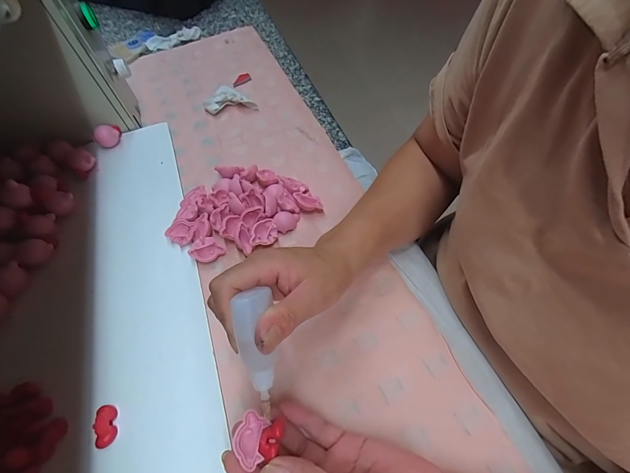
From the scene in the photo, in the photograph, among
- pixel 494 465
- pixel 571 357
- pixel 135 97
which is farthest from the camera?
pixel 135 97

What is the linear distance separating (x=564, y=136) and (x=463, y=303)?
173 mm

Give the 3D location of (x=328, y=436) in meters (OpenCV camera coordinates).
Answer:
(0.011, 0.154, 0.247)

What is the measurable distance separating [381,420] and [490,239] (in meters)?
0.175

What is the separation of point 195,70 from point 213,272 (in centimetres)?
42.6

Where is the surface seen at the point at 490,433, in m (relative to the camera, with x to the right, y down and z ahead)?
(0.142, 0.160, 0.260)

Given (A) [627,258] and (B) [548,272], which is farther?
(B) [548,272]

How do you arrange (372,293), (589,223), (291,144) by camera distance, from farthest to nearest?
(291,144) > (372,293) > (589,223)

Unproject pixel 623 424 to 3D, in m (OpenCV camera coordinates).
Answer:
(0.177, 0.108, 0.184)

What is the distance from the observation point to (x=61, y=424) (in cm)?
27.4

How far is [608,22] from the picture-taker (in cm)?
14.6

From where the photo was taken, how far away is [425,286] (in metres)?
0.336

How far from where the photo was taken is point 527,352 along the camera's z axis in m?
0.227

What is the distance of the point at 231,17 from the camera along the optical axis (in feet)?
2.282

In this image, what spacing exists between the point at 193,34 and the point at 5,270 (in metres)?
0.558

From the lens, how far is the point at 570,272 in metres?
0.202

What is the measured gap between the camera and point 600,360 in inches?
7.49

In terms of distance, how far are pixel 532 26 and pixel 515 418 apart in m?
0.288

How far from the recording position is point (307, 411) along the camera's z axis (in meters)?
0.257

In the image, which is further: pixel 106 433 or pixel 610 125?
pixel 106 433

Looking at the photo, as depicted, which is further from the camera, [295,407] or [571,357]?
[295,407]

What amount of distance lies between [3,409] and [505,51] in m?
0.484

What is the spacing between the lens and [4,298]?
1.104ft
